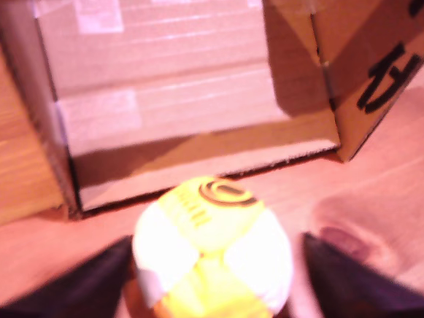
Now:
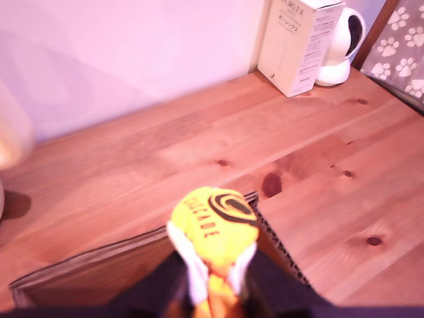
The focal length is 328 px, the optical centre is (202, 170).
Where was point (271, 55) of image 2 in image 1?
out of view
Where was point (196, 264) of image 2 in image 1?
moved
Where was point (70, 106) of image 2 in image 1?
out of view
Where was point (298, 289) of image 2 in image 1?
on the gripper
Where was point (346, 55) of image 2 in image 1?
out of view
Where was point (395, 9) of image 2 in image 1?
out of view
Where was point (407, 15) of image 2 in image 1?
out of view
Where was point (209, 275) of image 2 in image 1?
moved
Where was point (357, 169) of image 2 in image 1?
out of view
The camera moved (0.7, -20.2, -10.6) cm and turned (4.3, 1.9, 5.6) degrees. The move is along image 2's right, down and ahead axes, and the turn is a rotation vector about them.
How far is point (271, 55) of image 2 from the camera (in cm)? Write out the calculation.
Same point in image 1: out of view, so can't triangulate
Depth by eye ≈ 55.8 cm
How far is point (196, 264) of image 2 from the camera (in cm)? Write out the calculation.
Same point in image 1: it moved, so can't triangulate
Depth by eye ≈ 10.1 cm
